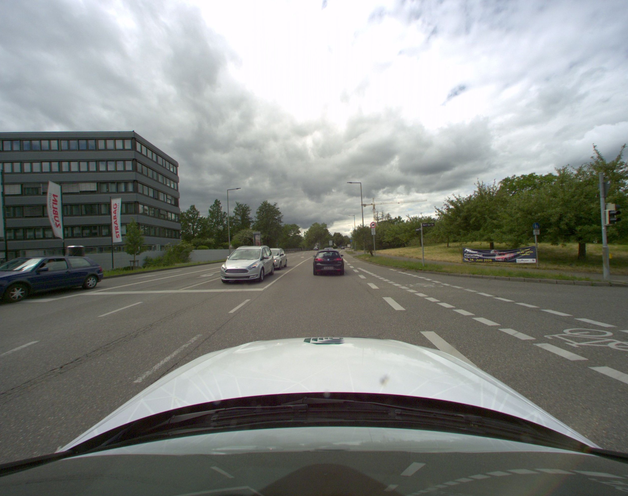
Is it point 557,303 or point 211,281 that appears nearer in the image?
point 557,303

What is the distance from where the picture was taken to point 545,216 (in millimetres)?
13347

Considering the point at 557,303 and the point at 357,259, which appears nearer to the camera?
the point at 557,303

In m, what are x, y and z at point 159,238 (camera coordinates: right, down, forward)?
(-27.77, -1.68, 44.52)

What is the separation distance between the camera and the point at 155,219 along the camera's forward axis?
43424mm

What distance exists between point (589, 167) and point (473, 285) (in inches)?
532

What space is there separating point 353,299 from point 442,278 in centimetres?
620

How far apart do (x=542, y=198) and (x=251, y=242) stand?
45.2 m

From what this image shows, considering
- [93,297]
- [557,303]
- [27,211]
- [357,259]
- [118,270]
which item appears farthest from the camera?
[27,211]

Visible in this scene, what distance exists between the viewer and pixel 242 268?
34.9ft

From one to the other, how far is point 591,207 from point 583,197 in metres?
3.24

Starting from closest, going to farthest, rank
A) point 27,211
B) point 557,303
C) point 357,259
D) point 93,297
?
point 557,303 < point 93,297 < point 357,259 < point 27,211

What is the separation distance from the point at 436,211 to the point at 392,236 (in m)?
15.7

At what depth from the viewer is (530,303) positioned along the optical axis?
6.12 m

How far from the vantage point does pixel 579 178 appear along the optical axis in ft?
48.5

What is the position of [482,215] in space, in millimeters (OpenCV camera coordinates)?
(14441, -2761, 20315)

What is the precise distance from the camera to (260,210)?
6890 cm

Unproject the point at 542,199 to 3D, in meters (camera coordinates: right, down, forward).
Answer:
(14.42, -3.03, 14.83)

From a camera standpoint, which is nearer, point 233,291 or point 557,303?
point 557,303

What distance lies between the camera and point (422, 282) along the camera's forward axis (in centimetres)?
988

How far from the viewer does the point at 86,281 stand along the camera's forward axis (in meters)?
10.2

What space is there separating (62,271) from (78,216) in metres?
39.7

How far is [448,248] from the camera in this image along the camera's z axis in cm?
2825
